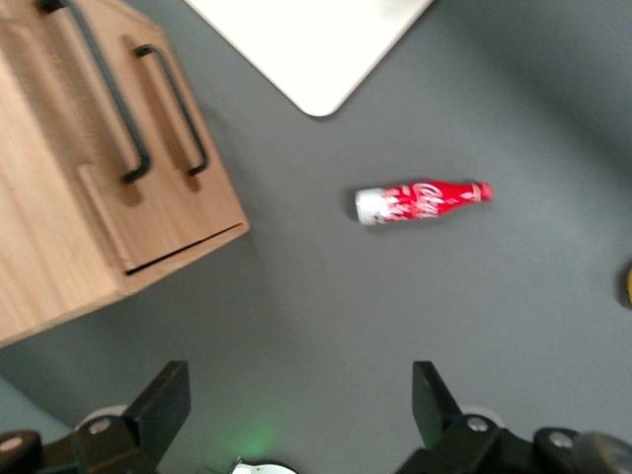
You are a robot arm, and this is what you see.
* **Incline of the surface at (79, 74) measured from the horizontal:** 82°
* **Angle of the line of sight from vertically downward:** 15°
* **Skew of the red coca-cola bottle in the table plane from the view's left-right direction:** 9°
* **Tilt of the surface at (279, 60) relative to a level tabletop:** 1°
